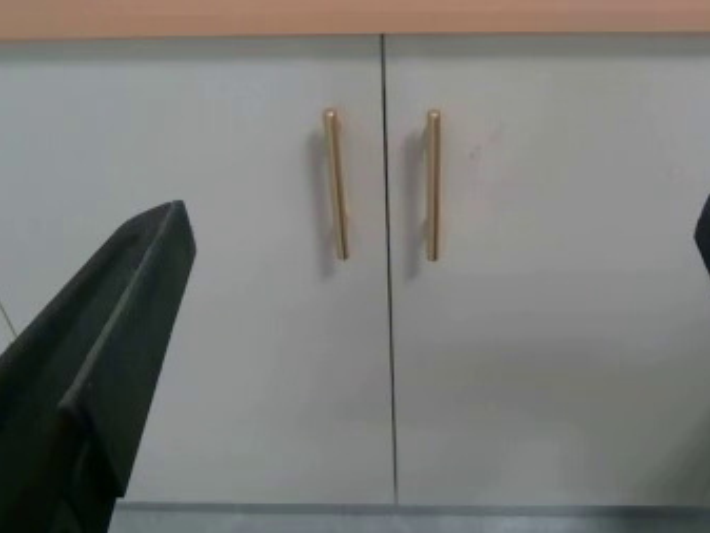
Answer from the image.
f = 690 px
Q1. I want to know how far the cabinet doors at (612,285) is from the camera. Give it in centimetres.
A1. about 65.0 cm

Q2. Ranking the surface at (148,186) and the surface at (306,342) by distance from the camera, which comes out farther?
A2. the surface at (306,342)

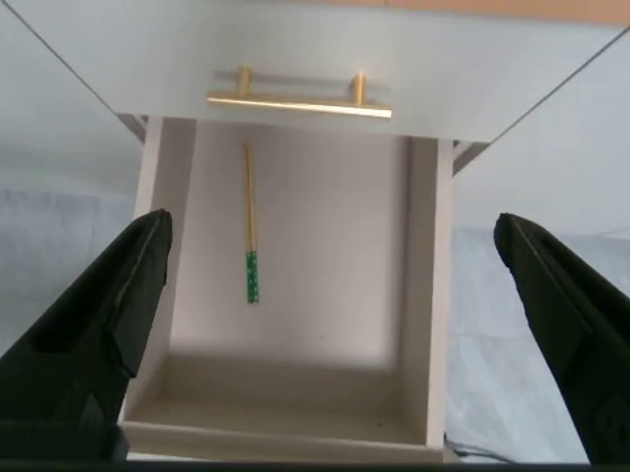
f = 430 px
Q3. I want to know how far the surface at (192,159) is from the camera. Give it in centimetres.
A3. about 60.5 cm

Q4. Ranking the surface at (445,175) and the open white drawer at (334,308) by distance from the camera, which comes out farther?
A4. the open white drawer at (334,308)

